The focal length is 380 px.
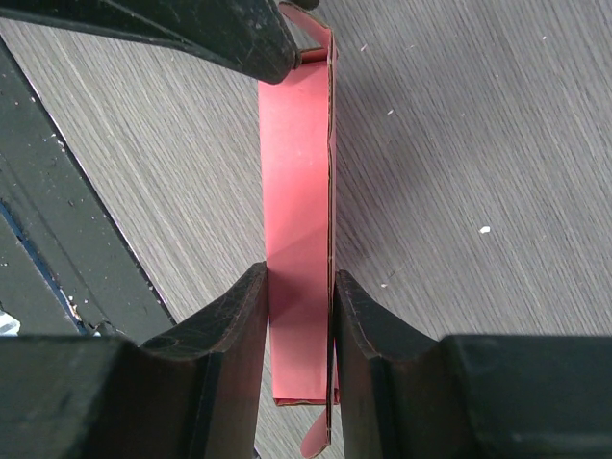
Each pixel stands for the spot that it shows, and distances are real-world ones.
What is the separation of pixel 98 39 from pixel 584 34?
0.247 metres

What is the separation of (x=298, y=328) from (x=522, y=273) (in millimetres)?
138

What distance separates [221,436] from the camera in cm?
6.9

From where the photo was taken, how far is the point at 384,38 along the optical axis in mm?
186

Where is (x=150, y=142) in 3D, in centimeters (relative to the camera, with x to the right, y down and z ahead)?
(-8.9, -4.9, 21.5)

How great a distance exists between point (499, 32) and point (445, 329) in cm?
15.7

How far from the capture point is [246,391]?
0.281 ft

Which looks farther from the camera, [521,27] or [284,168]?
[521,27]

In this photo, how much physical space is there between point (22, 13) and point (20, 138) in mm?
177

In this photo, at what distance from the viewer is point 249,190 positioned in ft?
0.698

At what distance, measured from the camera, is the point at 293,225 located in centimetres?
12.9

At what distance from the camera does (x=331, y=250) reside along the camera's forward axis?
12.9 cm

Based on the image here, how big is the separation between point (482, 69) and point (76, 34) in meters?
0.217

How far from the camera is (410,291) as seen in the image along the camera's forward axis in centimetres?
21.3

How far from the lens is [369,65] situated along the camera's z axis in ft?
0.623

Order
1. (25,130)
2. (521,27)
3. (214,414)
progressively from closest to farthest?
(214,414), (521,27), (25,130)

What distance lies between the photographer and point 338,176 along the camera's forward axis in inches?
8.04

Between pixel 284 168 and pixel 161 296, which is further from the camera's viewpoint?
pixel 161 296

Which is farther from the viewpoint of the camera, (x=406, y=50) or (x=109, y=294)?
(x=109, y=294)

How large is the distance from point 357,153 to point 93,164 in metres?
0.155

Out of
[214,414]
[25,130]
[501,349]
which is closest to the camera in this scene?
[501,349]

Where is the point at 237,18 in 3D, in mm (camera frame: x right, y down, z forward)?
(-16, -48, 85)

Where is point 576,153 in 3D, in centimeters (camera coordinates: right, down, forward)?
(13.5, -3.8, 18.6)
